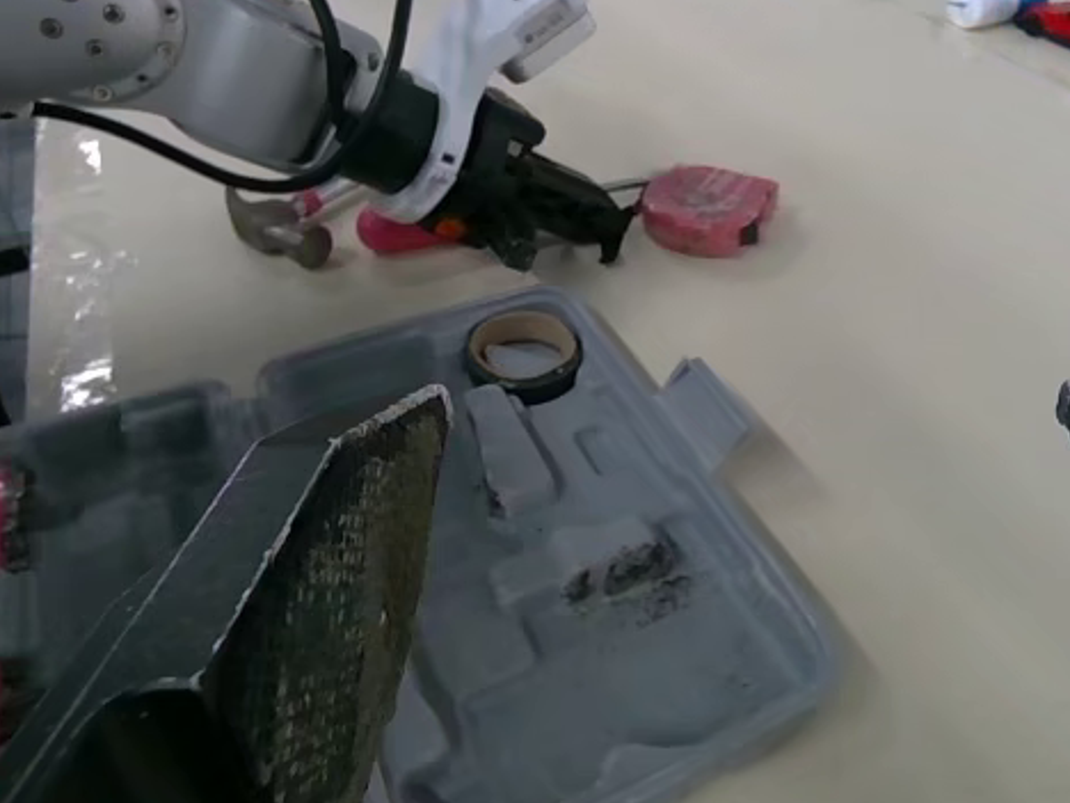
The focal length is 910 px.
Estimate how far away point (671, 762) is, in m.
0.221
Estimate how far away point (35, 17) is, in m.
0.267
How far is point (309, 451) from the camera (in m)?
0.072
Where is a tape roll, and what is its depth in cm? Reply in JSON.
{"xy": [524, 376], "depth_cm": 32.9}
